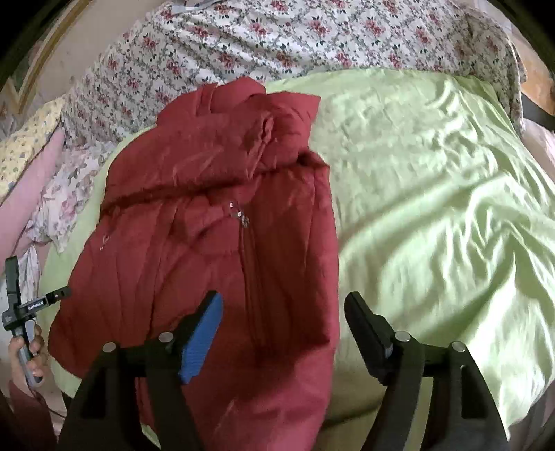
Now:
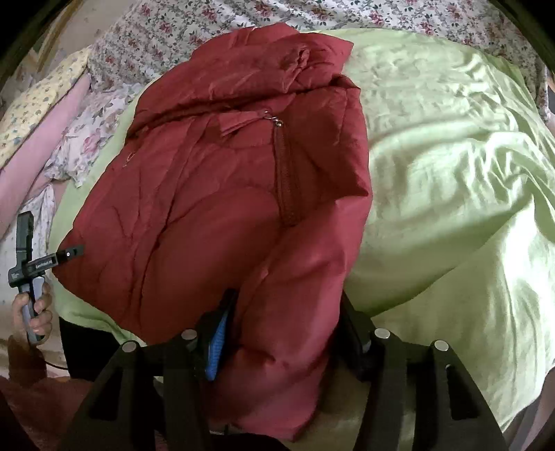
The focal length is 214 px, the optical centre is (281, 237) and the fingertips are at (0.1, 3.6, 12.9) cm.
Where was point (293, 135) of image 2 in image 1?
[260, 239]
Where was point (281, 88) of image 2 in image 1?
[245, 177]
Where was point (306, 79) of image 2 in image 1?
[272, 159]
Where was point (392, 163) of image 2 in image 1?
[364, 265]
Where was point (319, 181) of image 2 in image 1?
[289, 312]
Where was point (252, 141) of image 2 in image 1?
[221, 248]
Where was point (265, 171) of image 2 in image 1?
[236, 293]
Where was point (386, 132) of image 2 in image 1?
[359, 221]
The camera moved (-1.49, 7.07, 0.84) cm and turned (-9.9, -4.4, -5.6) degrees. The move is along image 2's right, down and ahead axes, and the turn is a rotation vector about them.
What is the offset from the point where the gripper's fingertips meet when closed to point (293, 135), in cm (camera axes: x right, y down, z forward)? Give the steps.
In image 1: (260, 239)
Lens distortion: too large to triangulate
Depth ~ 18.4 cm
Right of the camera ~ 1.1 cm
Down from the camera ~ -9.5 cm
From the fingertips = (right, down, depth) - fingertips = (1.1, -9.5, 18.4) - (0.1, 3.6, 12.9) = (1.0, -13.1, 5.5) cm
Would closing now pinch that exact spot? no
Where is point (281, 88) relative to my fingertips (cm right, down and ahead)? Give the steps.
In image 1: (245, 177)
Lens distortion: too large to triangulate
Depth ~ 22.5 cm
Right of the camera ~ 0.0 cm
Down from the camera ~ -19.1 cm
From the fingertips = (right, down, depth) - fingertips = (0.0, -19.1, 22.5) - (0.1, 3.6, 12.9) = (-0.1, -22.7, 9.6) cm
Would closing now pinch that exact spot? no
